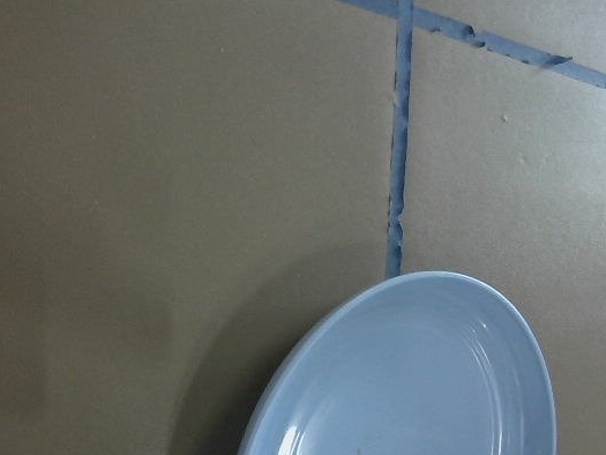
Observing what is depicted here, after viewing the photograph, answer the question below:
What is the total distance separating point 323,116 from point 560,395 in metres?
0.243

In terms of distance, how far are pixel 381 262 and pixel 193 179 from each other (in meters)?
0.104

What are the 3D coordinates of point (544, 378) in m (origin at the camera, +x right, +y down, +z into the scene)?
(0.131, 0.082, 0.295)

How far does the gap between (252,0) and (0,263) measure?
0.141m

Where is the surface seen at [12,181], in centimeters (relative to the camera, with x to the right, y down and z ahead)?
(-9.7, -1.5, 17.6)

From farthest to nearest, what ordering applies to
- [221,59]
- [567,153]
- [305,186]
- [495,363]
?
1. [567,153]
2. [495,363]
3. [305,186]
4. [221,59]

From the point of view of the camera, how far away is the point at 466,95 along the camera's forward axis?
0.294 m

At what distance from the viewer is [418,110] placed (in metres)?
0.276

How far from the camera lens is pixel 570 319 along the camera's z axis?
0.351 m

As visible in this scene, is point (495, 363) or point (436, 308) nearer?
point (436, 308)

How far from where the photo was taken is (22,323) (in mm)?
179

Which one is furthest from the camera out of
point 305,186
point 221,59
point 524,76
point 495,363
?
point 524,76

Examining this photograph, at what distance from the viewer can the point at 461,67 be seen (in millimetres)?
292

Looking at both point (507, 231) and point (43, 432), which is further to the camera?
point (507, 231)

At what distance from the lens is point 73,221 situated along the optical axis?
18.7 cm

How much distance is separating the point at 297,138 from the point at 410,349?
0.118m

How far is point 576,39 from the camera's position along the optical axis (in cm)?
35.0

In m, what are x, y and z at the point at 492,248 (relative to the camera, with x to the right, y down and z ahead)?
(0.107, 0.012, 0.308)

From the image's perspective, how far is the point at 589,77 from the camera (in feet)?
1.172

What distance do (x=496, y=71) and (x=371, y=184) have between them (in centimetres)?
11.3

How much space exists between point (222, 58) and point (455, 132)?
0.137 meters

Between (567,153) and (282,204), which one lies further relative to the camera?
(567,153)

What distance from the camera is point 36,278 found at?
0.593 feet
